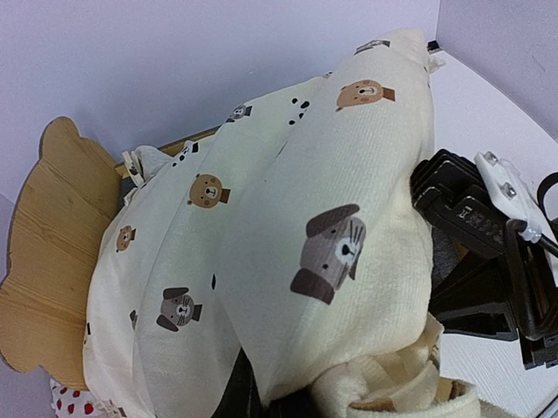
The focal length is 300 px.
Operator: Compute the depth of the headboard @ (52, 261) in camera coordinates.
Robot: 29 cm
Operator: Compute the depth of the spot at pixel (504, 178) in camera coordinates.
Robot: 10 cm
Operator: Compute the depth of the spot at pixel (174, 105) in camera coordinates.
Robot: 55 cm
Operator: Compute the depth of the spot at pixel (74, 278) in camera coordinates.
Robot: 32 cm
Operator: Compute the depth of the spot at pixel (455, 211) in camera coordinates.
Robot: 10 cm
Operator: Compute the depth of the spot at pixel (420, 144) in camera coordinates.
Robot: 12 cm
